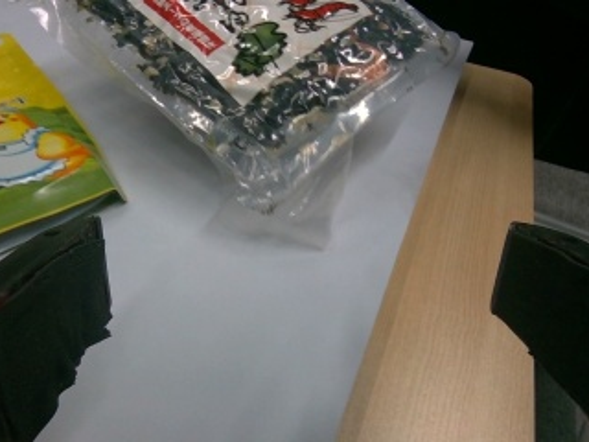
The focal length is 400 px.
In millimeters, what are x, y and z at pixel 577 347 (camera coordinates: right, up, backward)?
(51, -23, -77)

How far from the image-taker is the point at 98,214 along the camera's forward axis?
0.20m

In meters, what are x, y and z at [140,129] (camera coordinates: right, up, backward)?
(-0.104, 0.062, -0.263)

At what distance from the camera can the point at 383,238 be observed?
8.66 inches

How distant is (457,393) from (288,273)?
90mm

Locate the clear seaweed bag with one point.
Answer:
(278, 102)

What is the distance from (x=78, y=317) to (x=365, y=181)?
20.4cm

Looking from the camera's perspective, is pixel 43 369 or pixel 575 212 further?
pixel 575 212

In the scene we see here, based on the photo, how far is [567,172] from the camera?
1.46 metres

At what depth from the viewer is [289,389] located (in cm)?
15.2

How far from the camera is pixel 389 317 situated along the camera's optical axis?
20.4 cm

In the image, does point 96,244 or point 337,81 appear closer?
point 96,244

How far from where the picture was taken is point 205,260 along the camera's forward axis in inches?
7.51

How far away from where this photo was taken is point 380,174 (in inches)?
10.32

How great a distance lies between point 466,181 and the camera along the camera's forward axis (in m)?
0.30

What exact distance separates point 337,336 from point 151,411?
0.260 ft

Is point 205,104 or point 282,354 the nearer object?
point 282,354
